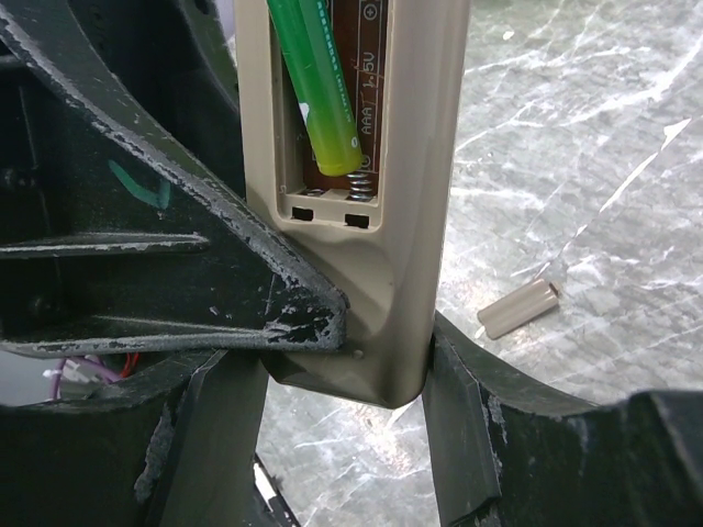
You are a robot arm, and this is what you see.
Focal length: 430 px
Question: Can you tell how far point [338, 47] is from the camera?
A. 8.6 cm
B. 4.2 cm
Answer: A. 8.6 cm

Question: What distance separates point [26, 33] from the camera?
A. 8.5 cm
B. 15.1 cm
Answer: A. 8.5 cm

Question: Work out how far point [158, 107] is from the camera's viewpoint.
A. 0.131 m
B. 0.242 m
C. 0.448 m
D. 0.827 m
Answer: A. 0.131 m

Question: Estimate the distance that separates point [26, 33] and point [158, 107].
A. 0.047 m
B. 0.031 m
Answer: A. 0.047 m

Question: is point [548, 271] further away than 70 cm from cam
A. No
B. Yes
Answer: A. No

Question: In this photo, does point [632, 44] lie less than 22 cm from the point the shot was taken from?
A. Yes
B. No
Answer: B. No

